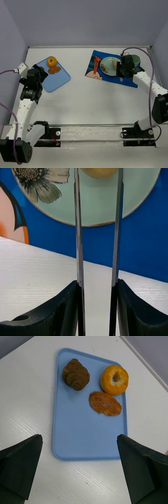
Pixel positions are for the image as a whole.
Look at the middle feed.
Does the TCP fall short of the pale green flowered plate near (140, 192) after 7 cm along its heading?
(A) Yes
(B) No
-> (A) Yes
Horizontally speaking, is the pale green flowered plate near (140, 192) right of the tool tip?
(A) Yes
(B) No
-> (A) Yes
